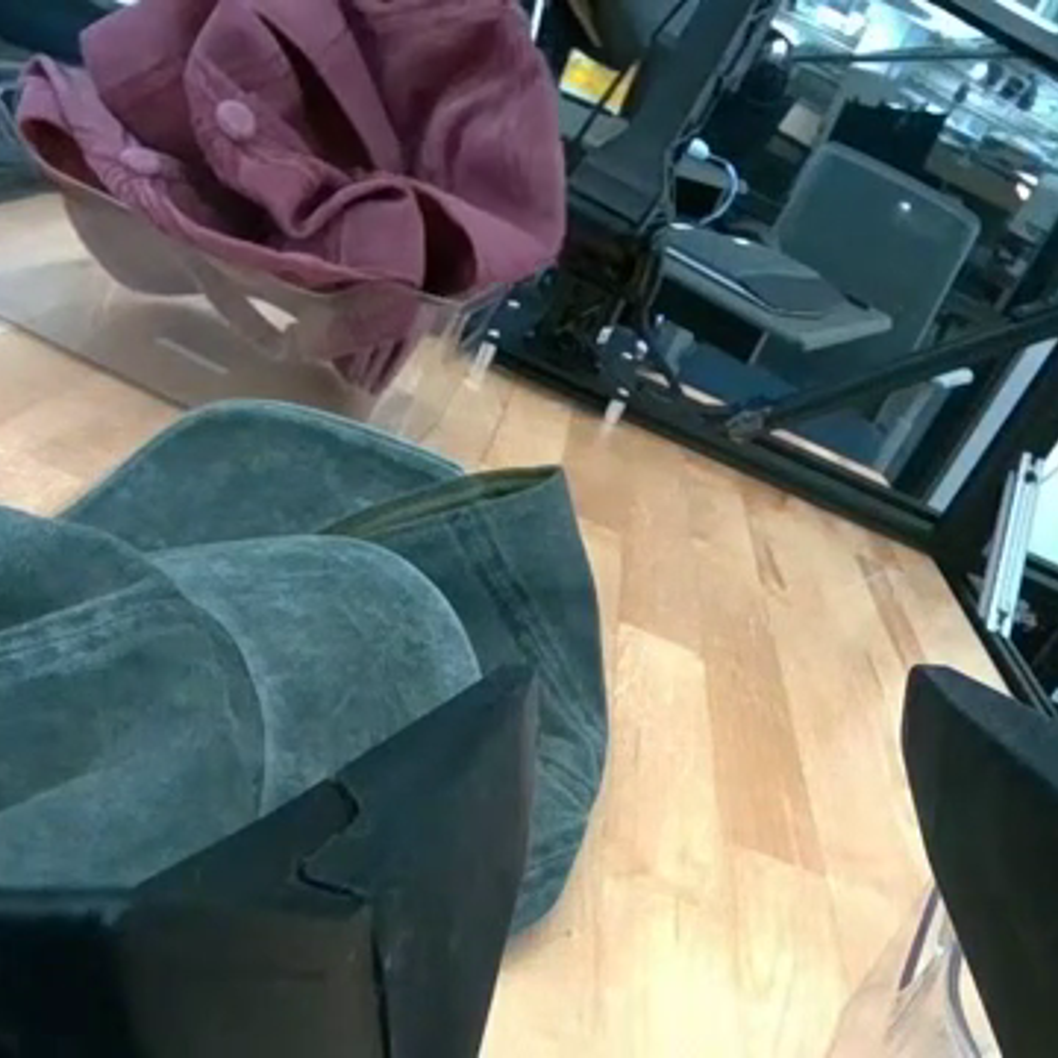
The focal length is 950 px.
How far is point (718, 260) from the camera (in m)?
1.188
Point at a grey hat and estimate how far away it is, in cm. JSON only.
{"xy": [7, 700], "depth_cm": 23.5}
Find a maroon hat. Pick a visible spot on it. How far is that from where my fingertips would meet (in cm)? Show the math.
Where the fingertips would meet: pixel (703, 704), depth ≈ 11.0 cm
Maroon hat: pixel (321, 133), depth ≈ 45.7 cm
Ahead = object depth − fingertip depth = 45.7 − 11.0 = 34.7 cm
Right of the fingertips ≈ -15.2 cm
Down from the fingertips ≈ -21.5 cm
Straight-line distance = √(ahead² + right² + down²) = √(34.7² + (-15.2)² + (-21.5)²) = 43.6 cm
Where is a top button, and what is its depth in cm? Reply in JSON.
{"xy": [236, 119], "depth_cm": 43.6}
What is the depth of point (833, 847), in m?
0.408
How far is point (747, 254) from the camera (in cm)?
136.8
